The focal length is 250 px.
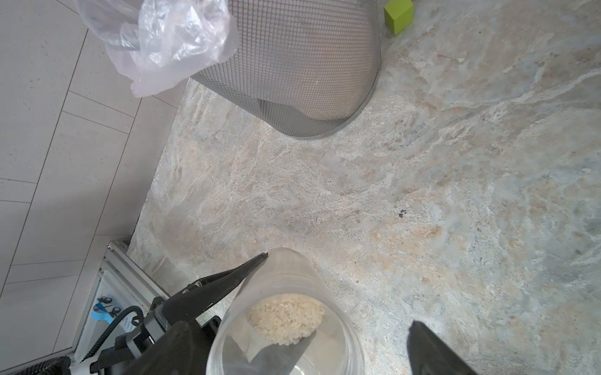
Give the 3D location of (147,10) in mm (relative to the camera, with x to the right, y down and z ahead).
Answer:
(-87, -94, 141)

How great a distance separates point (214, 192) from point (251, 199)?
92mm

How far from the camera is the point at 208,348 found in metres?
0.190

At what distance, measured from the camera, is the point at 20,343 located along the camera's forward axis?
0.533 m

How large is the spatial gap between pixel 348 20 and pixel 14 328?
836 mm

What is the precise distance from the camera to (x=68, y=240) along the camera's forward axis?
21.43 inches

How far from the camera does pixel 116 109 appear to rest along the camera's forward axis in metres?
0.532

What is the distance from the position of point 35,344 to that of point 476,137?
968 mm

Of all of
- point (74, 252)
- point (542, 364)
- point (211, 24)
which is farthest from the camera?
point (74, 252)

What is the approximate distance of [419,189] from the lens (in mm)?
348

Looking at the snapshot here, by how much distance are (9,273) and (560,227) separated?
35.59 inches

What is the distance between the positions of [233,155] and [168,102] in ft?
0.884

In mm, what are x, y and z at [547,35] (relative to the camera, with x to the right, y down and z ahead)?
(302, -173, 314)

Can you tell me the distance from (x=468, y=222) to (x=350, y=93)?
0.715ft

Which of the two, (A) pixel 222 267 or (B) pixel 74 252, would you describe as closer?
(A) pixel 222 267

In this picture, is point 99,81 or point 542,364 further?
point 99,81

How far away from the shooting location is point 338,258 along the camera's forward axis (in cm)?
38.1

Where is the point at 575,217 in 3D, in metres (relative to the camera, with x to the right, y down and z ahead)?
(0.305, 0.031, 0.281)

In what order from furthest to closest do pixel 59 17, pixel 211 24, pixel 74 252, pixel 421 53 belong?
pixel 74 252 > pixel 59 17 > pixel 421 53 > pixel 211 24

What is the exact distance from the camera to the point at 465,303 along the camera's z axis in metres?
0.311

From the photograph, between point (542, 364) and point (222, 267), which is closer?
point (542, 364)

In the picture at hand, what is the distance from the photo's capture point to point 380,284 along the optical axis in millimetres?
353

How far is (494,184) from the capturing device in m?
0.315
